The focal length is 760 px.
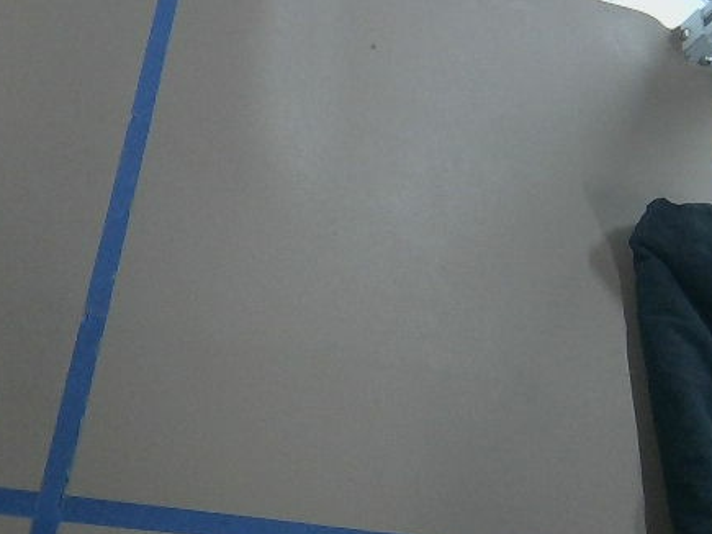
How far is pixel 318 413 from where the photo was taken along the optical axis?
1.155 ft

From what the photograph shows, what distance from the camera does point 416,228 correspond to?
418 millimetres

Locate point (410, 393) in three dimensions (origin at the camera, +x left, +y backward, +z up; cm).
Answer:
(-2.7, -37.4, -6.3)

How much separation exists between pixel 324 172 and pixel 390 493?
0.558 feet

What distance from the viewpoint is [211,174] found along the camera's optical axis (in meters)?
0.384

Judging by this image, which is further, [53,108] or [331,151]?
[331,151]

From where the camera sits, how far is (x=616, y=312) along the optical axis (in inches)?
17.78

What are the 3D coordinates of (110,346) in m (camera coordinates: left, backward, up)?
(0.106, -0.330, -0.034)

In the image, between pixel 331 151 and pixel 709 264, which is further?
pixel 709 264

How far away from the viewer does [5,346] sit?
0.314 metres

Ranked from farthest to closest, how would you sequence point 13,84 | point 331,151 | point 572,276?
point 572,276, point 331,151, point 13,84

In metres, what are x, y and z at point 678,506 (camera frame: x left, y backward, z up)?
(-0.172, -0.400, -0.128)

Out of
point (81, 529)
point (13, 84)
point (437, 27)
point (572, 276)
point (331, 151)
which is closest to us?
point (81, 529)

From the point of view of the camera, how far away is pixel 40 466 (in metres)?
0.300

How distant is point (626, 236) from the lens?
48.0 cm

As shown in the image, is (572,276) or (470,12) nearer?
(572,276)

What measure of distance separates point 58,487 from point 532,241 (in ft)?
0.936

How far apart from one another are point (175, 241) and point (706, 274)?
1.012ft

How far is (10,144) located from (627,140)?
1.253 feet

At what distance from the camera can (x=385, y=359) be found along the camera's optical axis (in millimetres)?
377

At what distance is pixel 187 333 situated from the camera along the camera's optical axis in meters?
0.345

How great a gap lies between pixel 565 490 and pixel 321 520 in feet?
0.439

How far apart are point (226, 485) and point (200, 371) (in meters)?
0.052
